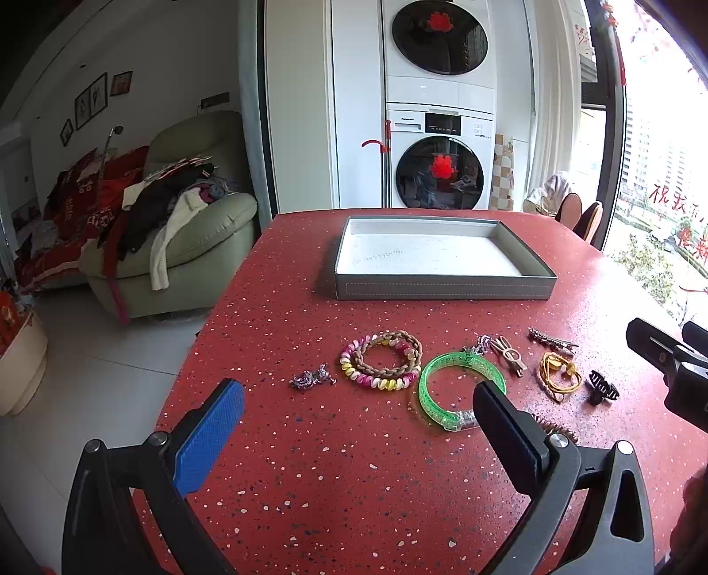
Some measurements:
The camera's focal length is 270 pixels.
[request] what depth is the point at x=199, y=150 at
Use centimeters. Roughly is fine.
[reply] 123
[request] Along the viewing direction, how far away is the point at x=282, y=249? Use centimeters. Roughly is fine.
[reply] 46
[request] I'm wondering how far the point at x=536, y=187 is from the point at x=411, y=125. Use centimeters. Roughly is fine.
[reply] 75
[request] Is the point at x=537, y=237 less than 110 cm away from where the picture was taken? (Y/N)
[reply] Y
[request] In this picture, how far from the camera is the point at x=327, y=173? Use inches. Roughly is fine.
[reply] 43
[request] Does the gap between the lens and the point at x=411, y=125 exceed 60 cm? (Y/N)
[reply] Y
